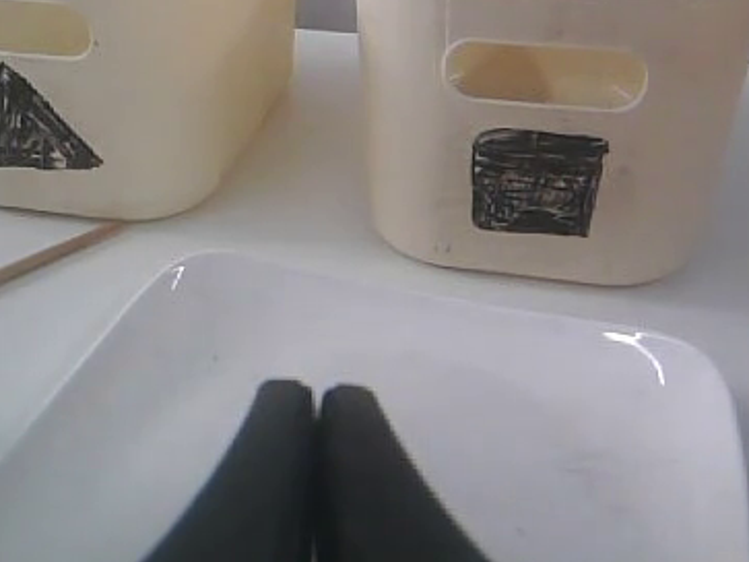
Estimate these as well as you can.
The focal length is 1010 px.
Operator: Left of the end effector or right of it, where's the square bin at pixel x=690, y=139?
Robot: right
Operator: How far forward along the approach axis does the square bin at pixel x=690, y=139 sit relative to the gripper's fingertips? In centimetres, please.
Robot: 27.7 cm
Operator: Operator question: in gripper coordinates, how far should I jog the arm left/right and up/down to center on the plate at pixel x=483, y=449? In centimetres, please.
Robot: right: 6.3 cm; down: 14.4 cm
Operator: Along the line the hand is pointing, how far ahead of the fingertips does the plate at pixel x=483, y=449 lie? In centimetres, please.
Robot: 20.6 cm
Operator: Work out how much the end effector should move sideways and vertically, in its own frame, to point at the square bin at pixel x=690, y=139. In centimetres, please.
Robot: right: 15.0 cm; down: 5.2 cm
